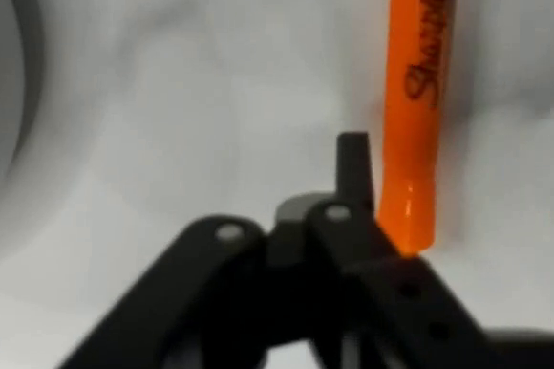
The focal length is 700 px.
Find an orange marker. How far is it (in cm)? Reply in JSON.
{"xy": [424, 40], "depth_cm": 18.9}
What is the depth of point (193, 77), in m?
0.229
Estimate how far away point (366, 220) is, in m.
0.122
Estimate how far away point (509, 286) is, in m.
0.226
